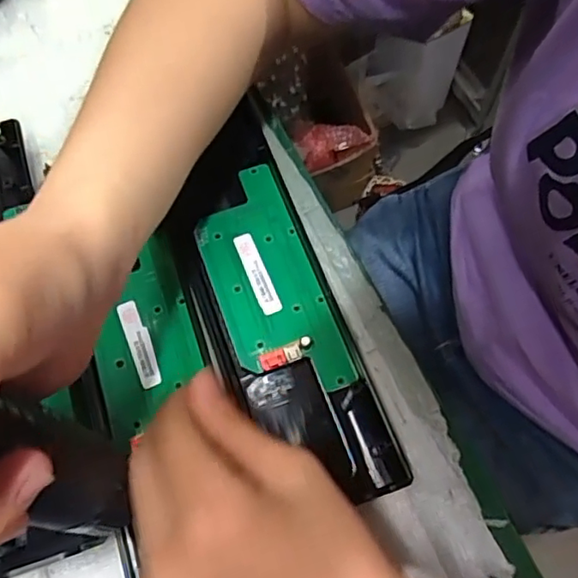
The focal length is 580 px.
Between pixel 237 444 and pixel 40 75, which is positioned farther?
pixel 40 75

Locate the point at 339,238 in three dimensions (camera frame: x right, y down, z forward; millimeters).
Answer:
(29, -29, 338)

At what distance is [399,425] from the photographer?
30.0cm

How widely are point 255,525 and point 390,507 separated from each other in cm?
12.4

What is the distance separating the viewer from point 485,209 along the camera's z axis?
0.431m

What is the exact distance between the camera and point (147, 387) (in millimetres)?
300

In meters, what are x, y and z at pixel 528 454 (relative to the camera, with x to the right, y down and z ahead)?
(0.179, 0.123, 0.431)

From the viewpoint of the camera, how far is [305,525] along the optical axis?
0.193 metres

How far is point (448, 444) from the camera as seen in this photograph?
29.7 cm

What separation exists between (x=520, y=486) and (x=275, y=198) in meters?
0.290

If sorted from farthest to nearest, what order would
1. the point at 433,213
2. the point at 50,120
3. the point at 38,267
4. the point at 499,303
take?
the point at 433,213, the point at 499,303, the point at 50,120, the point at 38,267

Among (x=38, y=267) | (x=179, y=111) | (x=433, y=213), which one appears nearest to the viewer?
(x=38, y=267)

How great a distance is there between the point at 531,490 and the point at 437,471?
0.635 ft

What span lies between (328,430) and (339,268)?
93 millimetres

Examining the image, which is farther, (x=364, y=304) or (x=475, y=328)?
(x=475, y=328)

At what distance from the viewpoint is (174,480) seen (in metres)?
0.193

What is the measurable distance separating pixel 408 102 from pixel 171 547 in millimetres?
1062

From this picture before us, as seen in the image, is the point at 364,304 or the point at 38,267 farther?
the point at 364,304

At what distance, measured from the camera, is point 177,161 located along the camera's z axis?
0.249 m

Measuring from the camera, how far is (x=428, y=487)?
289mm

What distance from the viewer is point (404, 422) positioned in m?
0.301

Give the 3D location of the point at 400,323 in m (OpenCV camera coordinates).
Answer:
(0.090, 0.028, 0.465)

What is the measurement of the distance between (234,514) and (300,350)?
0.122 metres
